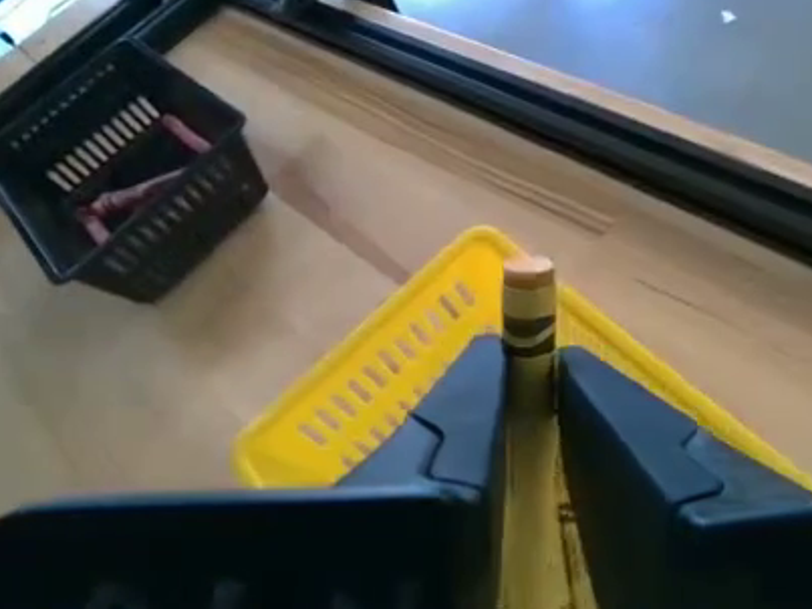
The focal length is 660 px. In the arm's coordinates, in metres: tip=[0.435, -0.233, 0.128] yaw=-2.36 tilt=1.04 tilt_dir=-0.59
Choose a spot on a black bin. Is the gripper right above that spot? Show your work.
Black bin: pixel (89, 144)
Going straight down, the gripper lands at: (546, 367)
Offset right in the image ≈ -0.299 m
Offset up in the image ≈ 0.246 m
Image right, in the arm's axes = (cos(yaw), sin(yaw)) = (cos(-2.36), sin(-2.36)) = (-0.710, -0.704)
Image up, in the arm's axes = (-sin(yaw), cos(yaw)) = (0.704, -0.710)
Move = offset right × image right + offset up × image up = -0.299 × (-0.710, -0.704) + 0.246 × (0.704, -0.710) = (0.385, 0.036) m
New position = tip + move = (0.435, -0.233) + (0.385, 0.036) = (0.820, -0.197) m
Distance to move = √(0.385² + 0.036²) = 0.387 m
Lined up (within 0.02 m)? 0.387 ≥ 0.02, so no
